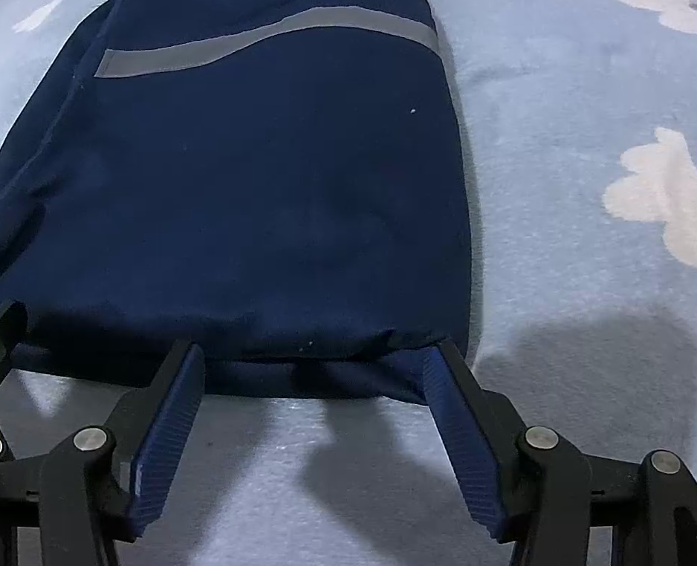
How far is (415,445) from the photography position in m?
0.172

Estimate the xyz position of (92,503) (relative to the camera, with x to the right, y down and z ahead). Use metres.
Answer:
(-0.041, 0.038, 0.061)

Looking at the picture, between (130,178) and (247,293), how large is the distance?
89mm

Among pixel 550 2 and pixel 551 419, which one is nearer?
pixel 551 419

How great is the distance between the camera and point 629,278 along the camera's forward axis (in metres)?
0.196

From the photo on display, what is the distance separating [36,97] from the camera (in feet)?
0.727

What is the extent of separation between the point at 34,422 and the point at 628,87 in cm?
40.8

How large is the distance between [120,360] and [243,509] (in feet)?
0.255

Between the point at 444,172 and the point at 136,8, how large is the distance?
8.99 inches

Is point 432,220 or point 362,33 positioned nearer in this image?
point 432,220

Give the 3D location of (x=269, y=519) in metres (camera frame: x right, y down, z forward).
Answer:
(-0.029, 0.094, 0.163)

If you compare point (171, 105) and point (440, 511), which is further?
point (171, 105)

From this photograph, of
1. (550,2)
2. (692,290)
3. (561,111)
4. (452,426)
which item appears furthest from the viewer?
(550,2)

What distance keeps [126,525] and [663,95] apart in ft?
1.184

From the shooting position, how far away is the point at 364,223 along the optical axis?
169 mm

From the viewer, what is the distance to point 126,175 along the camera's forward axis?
192 millimetres

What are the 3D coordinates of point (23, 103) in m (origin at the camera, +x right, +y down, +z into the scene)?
(-0.287, -0.152, 0.310)

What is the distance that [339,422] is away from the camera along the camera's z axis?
17.8cm

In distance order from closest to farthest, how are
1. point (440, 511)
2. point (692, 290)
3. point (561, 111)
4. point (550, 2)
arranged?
1. point (440, 511)
2. point (692, 290)
3. point (561, 111)
4. point (550, 2)

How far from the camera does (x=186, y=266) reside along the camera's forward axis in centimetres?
16.5

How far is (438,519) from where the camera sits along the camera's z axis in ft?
0.521

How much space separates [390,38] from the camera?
0.219 metres

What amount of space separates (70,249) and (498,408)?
179 millimetres
